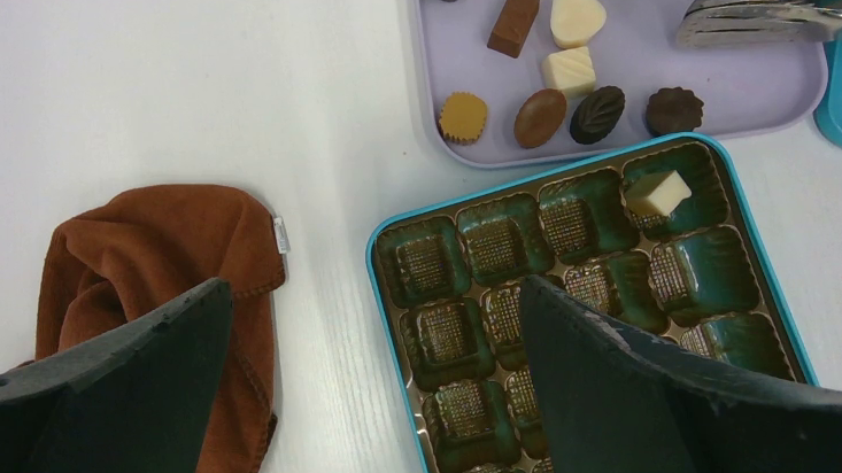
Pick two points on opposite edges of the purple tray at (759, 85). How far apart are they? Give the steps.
Actual span ≈ 22.7 cm
Edges: (420, 63), (820, 50)
Span in the image = sqrt((820 - 420)^2 + (63 - 50)^2) = 400 px
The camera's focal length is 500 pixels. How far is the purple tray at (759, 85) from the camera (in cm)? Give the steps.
Depth = focal length * actual span / span in the image = 500 * 22.7 / 400 = 28.4 cm
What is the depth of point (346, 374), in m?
0.302
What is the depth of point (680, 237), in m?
0.255
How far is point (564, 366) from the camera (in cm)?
11.2
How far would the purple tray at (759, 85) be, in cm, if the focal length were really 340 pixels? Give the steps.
Depth = focal length * actual span / span in the image = 340 * 22.7 / 400 = 19.3 cm
